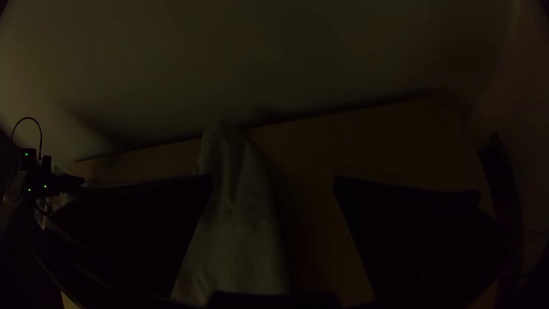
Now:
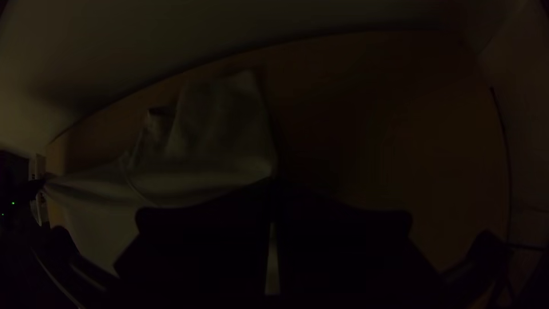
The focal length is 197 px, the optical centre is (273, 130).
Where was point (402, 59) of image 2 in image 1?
[392, 128]
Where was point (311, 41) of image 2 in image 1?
[323, 117]
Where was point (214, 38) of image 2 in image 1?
[252, 110]
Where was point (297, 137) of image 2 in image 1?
[309, 187]
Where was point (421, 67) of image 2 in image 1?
[407, 131]
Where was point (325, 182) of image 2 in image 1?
[328, 219]
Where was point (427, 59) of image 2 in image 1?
[413, 124]
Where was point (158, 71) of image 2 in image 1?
[203, 128]
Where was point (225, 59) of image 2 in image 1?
[259, 127]
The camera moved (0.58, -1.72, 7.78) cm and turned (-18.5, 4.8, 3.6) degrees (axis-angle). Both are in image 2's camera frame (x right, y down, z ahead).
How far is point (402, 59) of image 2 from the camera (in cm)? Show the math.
In image 1: (392, 128)
Lens distortion: too large to triangulate
Estimated depth ≈ 18.2 cm
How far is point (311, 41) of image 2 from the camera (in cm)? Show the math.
In image 1: (323, 117)
Lens distortion: too large to triangulate
Estimated depth ≈ 20.7 cm
